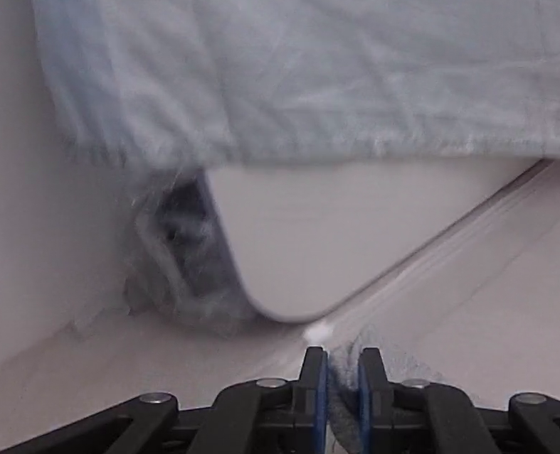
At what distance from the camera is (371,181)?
292 mm

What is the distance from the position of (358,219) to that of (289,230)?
0.043 meters

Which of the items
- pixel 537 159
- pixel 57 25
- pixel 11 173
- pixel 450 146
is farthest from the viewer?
pixel 537 159

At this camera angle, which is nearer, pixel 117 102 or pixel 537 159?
pixel 117 102

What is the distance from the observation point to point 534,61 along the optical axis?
31.5 cm

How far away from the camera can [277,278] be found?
28.1 cm

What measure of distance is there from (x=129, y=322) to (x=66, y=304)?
0.150 feet

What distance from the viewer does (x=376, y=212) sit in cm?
30.1

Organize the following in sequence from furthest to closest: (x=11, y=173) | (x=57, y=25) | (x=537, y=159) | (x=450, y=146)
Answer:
1. (x=537, y=159)
2. (x=450, y=146)
3. (x=11, y=173)
4. (x=57, y=25)

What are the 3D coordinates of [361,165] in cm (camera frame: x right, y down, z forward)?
(4.4, -3.3, 28.6)

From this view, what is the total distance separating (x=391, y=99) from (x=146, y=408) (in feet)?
0.755

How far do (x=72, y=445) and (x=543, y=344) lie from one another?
24.9 centimetres

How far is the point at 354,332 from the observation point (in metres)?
0.288

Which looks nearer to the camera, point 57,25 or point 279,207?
point 57,25

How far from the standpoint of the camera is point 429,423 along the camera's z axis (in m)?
0.089

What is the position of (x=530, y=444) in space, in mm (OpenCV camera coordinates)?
(42, 38, 79)

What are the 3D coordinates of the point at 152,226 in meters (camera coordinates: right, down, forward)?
(-0.074, -0.001, 0.302)

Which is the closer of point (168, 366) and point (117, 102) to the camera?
point (117, 102)

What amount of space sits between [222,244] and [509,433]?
0.639ft

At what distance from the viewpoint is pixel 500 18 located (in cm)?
29.6

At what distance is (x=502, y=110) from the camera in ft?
1.044

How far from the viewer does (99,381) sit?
0.290 m

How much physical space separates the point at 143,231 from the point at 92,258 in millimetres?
50
